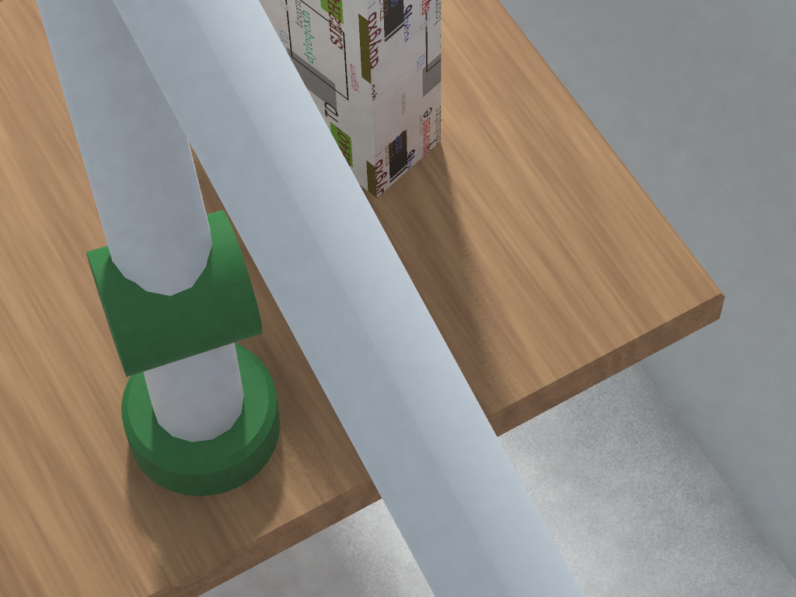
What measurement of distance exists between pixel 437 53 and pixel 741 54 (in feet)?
1.084

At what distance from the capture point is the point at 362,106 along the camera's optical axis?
3.733 ft

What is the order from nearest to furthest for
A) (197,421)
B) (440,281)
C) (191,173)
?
(191,173)
(197,421)
(440,281)

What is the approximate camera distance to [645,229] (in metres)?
1.196

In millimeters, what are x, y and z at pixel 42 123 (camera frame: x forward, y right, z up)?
(1241, -215, 106)

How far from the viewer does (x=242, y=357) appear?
3.668ft

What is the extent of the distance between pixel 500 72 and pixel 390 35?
0.175 meters

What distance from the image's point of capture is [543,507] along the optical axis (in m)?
1.803

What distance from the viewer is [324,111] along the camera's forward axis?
1.179 metres

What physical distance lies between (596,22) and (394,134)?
0.472 m

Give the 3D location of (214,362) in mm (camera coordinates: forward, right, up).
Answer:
(1030, -92, -32)

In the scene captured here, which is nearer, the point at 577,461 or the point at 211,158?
the point at 211,158

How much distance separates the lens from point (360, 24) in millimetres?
1072

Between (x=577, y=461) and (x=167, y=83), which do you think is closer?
(x=167, y=83)

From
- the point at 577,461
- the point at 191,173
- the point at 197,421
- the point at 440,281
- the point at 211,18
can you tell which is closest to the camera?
the point at 211,18

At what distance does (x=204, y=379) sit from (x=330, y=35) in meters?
0.205

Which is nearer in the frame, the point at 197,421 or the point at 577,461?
the point at 197,421

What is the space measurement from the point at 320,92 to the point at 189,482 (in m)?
0.236

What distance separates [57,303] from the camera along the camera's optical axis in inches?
46.36

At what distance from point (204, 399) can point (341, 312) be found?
1.058 ft

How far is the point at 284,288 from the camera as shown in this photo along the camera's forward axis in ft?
2.470

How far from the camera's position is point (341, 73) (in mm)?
1129

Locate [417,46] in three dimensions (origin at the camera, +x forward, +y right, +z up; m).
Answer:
(1.125, 0.011, 0.138)
